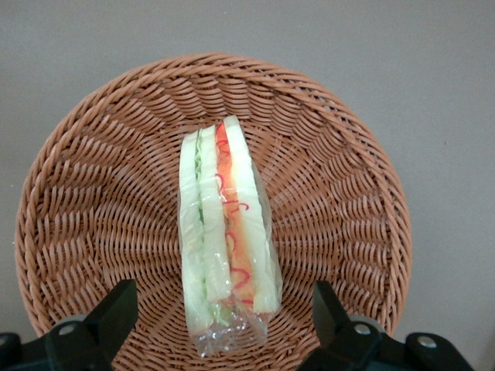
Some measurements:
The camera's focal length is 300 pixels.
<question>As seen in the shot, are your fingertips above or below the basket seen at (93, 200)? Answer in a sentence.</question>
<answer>In the shot, the fingertips are below the basket seen at (93, 200).</answer>
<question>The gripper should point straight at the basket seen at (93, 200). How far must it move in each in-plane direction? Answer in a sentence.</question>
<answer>The offset is 0.121 m left and 0.027 m up.</answer>
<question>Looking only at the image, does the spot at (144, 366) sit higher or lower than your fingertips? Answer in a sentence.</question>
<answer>The spot at (144, 366) is lower in the image.</answer>
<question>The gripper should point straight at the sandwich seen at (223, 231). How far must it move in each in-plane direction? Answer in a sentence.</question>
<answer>The offset is 0.002 m left and 0.029 m up.</answer>
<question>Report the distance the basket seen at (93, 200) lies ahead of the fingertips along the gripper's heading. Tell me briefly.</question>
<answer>0.100 m from the fingertips.</answer>
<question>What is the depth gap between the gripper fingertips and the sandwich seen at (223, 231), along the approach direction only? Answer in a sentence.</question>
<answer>It's 0.006 m.</answer>
